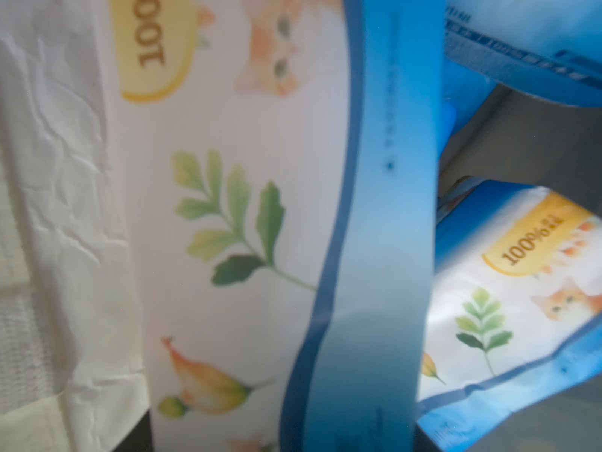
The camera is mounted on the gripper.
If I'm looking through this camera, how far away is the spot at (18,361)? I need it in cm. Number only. 7
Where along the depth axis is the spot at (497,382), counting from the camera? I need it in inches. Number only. 4
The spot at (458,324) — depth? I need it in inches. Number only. 4
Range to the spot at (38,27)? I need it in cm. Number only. 6
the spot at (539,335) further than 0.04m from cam yes
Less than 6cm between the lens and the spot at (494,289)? no
